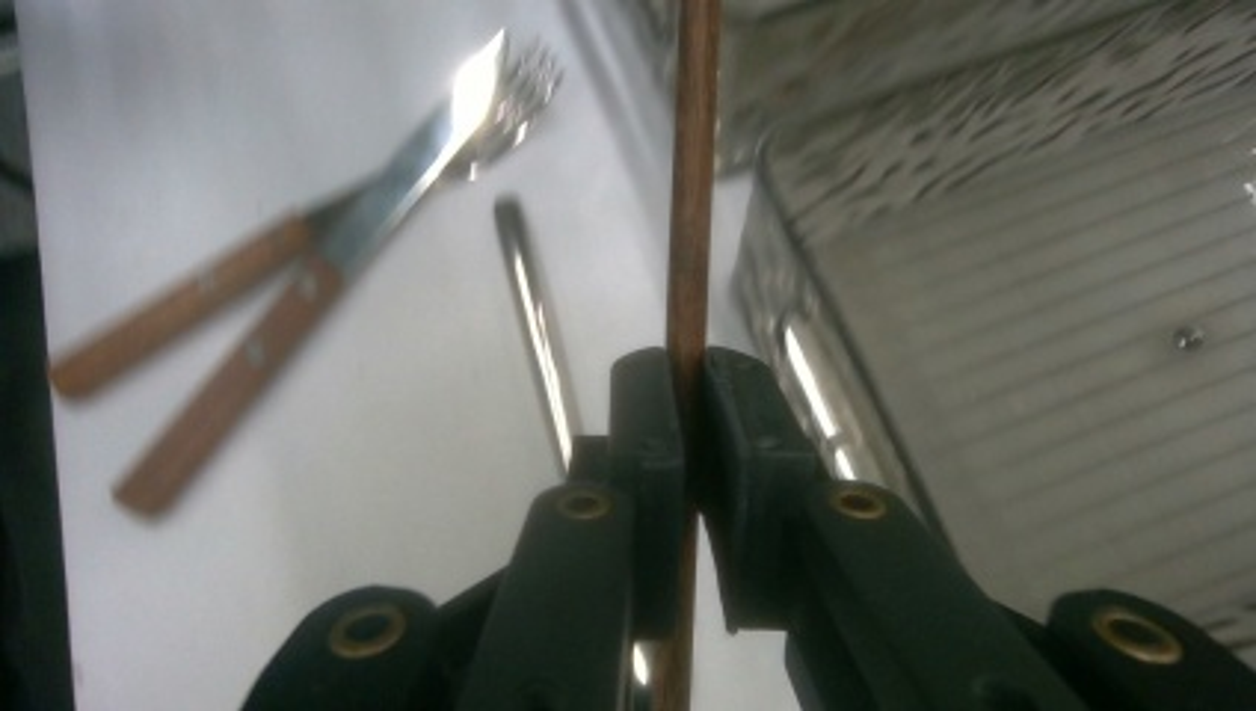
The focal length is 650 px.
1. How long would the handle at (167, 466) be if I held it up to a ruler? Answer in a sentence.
The longest visible dimension of the handle at (167, 466) is 10 centimetres.
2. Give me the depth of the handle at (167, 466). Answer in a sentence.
The handle at (167, 466) is at a depth of 20 centimetres.
